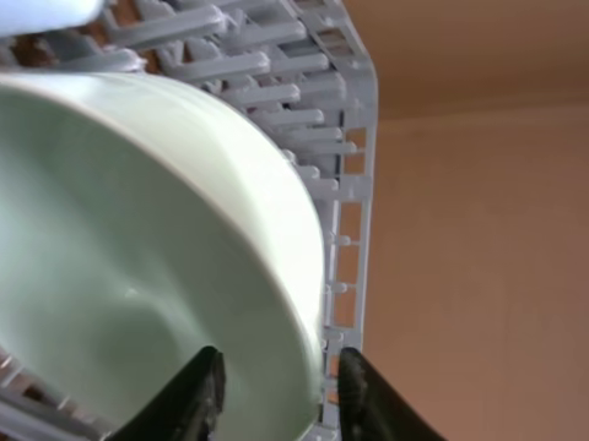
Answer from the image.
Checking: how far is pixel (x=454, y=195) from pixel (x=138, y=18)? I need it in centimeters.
53.0
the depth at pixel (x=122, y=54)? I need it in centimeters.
17.2
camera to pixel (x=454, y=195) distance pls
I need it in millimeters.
642
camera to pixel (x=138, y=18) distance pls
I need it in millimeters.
268
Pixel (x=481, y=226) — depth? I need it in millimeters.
620
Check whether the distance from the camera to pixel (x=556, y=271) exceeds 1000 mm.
No
